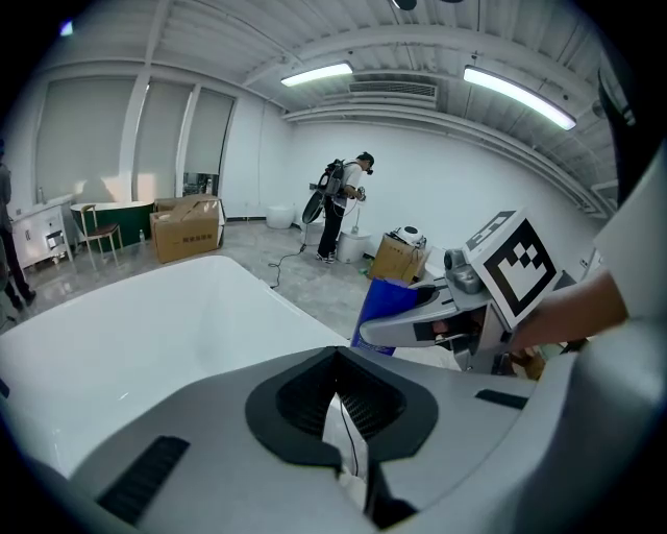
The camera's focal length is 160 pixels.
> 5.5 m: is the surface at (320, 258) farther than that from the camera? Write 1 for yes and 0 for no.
0
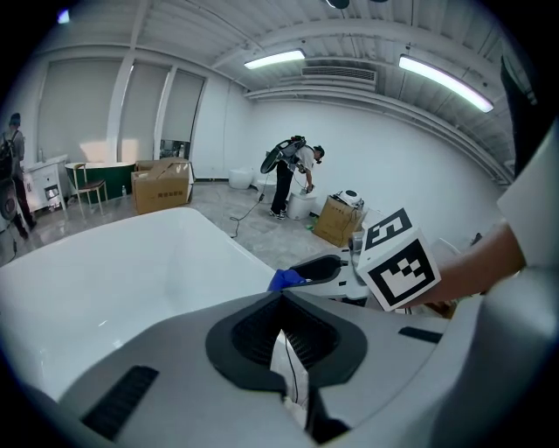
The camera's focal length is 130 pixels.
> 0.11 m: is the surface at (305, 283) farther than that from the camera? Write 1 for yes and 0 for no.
1
